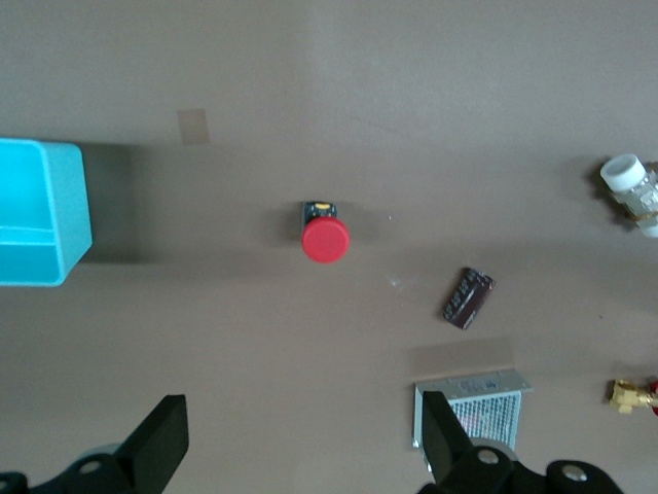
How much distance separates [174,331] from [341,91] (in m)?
0.286

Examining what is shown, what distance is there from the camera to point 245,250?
388 millimetres

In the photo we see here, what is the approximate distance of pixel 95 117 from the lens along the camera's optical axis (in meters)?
0.332

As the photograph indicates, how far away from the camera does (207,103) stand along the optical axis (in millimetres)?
341

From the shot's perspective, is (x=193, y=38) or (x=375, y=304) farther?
(x=375, y=304)

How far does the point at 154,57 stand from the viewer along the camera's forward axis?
324 millimetres

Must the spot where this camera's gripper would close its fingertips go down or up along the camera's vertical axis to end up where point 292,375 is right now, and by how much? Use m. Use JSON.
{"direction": "down", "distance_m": 0.074}

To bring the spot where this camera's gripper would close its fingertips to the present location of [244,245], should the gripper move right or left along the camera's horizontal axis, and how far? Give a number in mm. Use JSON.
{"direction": "left", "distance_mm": 75}

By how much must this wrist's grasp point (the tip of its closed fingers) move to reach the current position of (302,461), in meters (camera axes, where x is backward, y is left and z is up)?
(-0.318, 0.025, -0.193)

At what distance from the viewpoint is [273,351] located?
428 millimetres

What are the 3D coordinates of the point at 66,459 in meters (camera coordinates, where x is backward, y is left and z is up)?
(-0.434, 0.292, -0.228)

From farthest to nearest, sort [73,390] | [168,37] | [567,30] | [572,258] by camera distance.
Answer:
[572,258], [73,390], [567,30], [168,37]

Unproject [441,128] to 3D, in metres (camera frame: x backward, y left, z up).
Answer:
(-0.376, -0.104, 0.117)

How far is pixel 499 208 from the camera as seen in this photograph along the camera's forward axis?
411 millimetres

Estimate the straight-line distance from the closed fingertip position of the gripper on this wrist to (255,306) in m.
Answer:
0.253

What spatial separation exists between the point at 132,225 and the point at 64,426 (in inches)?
9.43

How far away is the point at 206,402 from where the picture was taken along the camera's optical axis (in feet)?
1.432

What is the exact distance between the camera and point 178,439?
142 mm

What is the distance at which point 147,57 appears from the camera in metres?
0.324

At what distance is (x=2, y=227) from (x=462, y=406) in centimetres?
48.6

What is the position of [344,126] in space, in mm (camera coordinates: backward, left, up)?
(-363, -12, 114)

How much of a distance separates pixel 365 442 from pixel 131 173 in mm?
397

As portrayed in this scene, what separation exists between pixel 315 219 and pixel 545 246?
27.4 centimetres

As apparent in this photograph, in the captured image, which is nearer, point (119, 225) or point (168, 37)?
point (168, 37)

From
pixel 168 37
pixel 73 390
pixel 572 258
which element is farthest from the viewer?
pixel 572 258

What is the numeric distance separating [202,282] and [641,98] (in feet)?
1.549
